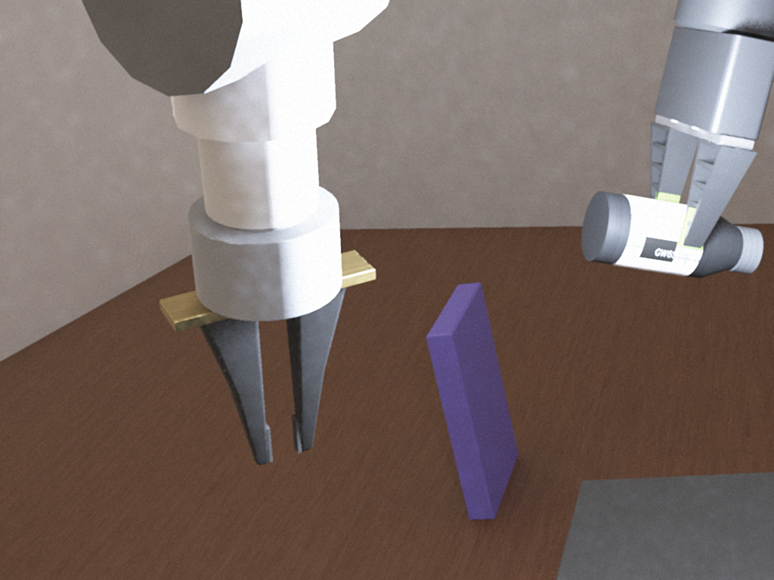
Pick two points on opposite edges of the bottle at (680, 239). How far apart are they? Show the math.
True size ≈ 11.5 cm
Edge pixels: (582, 224), (762, 252)
Apparent size = √((762 − 582)² + (252 − 224)²) = 182 px
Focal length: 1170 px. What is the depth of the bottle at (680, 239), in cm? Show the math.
Distance from the camera = focal length × true size / apparent size = 1170 × 11.5 / 182 = 73.9 cm
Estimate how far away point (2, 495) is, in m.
2.865
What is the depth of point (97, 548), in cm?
250.5
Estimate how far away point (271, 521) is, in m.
2.442
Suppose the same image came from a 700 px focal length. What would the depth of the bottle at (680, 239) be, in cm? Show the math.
Distance from the camera = focal length × true size / apparent size = 700 × 11.5 / 182 = 44.2 cm
